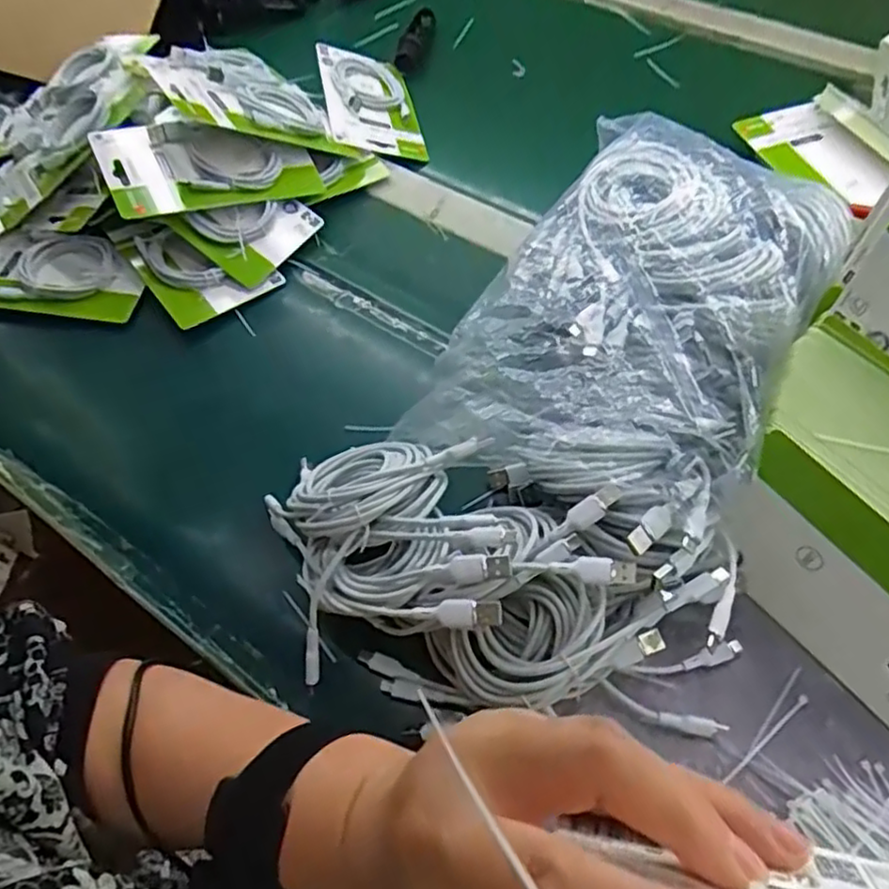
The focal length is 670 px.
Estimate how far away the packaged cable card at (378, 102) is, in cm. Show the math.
Edge pixels: (317, 43), (427, 161)
Actual size ≈ 17.1 cm
Apparent size = √((427 - 317)² + (161 - 43)²) = 161 px
Distance = focal length · actual size / apparent size = 670 · 17.1 / 161 = 71.2 cm
